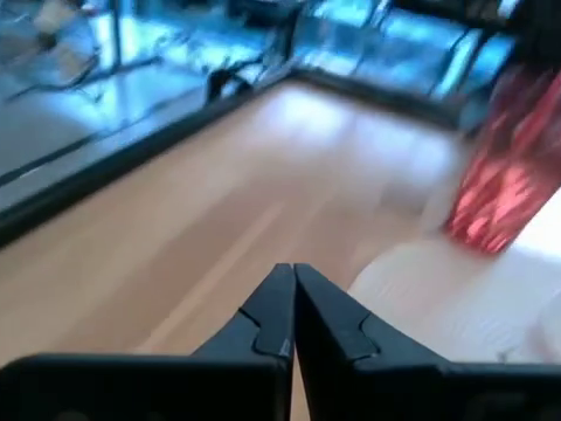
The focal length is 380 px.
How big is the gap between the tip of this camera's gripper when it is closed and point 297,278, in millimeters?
18

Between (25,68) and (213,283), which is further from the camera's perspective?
(25,68)

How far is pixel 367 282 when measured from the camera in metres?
0.330

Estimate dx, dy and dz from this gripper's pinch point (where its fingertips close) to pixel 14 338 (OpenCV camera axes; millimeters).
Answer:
(-179, 66, 127)

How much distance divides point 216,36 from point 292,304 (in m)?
3.361

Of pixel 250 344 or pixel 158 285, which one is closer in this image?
pixel 250 344

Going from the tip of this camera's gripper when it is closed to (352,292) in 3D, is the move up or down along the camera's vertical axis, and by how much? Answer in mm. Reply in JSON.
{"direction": "down", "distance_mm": 48}

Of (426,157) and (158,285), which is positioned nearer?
(158,285)

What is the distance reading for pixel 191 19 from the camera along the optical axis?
305.1cm

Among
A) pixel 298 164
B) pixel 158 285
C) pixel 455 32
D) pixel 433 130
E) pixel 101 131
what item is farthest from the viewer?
pixel 101 131

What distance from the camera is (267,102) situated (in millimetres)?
604

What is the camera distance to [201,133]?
1.596 ft

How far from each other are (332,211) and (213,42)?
3.107m

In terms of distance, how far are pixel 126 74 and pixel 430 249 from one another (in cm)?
288.9

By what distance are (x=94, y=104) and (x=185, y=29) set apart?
1.250 metres

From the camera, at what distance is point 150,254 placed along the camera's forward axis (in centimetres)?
31.3

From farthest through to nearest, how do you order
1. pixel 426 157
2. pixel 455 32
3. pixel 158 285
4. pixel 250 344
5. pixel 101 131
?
pixel 101 131 > pixel 455 32 > pixel 426 157 > pixel 158 285 > pixel 250 344

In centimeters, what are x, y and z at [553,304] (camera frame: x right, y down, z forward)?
(23.8, 8.3, 35.0)

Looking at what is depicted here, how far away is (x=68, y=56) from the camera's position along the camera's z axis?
2.335 metres

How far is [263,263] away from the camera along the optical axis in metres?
0.326

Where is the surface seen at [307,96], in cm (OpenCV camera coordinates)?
(4.5, -19.4, 65.1)

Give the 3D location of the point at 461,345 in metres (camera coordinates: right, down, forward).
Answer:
(0.135, 0.102, 0.295)

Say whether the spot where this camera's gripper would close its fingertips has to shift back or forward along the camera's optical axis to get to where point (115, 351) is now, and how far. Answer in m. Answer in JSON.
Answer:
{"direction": "forward", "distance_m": 0.133}

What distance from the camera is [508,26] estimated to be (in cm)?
45.0

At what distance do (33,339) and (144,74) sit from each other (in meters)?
2.911

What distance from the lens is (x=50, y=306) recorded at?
0.259 metres

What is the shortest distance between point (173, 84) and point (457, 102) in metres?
2.391
